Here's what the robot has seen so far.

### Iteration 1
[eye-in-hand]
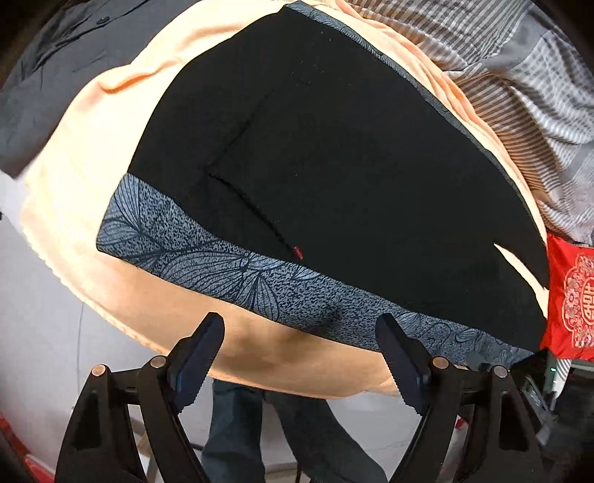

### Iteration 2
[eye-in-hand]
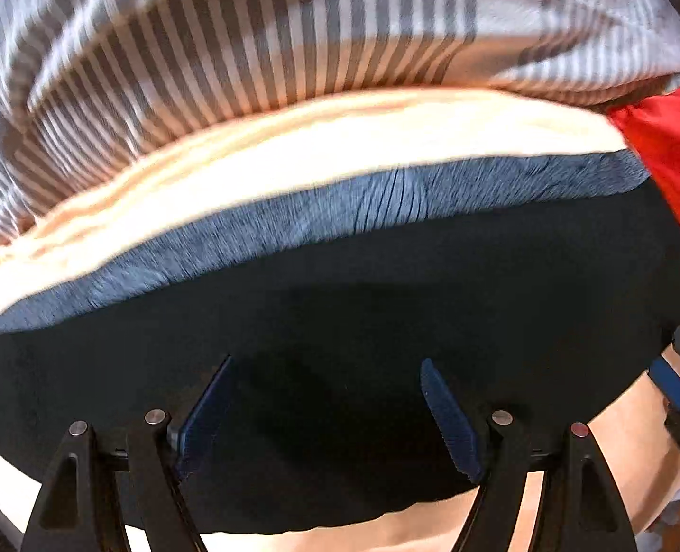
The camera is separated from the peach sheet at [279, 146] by 149 millimetres.
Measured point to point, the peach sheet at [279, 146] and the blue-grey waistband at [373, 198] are 60 millimetres apart.
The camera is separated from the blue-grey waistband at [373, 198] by 147 millimetres.
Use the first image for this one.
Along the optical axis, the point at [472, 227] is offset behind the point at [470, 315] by 30 millimetres.
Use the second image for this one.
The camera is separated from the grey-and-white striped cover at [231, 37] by 79 millimetres.
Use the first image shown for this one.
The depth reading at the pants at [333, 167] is 138 millimetres.
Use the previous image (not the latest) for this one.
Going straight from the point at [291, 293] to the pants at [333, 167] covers 82 millimetres.
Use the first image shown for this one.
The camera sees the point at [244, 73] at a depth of 124 millimetres.
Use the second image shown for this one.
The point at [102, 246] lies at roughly 160 millimetres from the camera.
